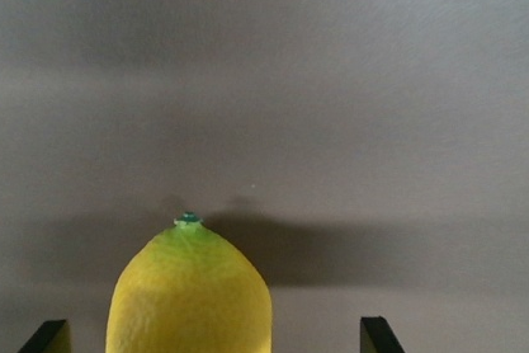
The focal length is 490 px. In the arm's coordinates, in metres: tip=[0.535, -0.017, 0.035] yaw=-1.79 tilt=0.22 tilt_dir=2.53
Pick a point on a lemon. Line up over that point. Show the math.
Lemon: pixel (189, 348)
Spot straight below the gripper: (217, 325)
Gap right in the image ≈ -0.006 m
Gap up in the image ≈ 0.004 m
Image right, in the arm's axes = (cos(yaw), sin(yaw)) = (cos(-1.79), sin(-1.79)) = (-0.217, -0.976)
Image up, in the arm's axes = (-sin(yaw), cos(yaw)) = (0.976, -0.217)
Move = gap right × image right + gap up × image up = -0.006 × (-0.217, -0.976) + 0.004 × (0.976, -0.217) = (0.005, 0.005) m
Goal = tip + move = (0.535, -0.017) + (0.005, 0.005) = (0.540, -0.012) m
Length of the move = √(0.005² + 0.005²) = 0.007 m
Lined up before moving (within 0.02 m)? 0.007 < 0.02, so yes
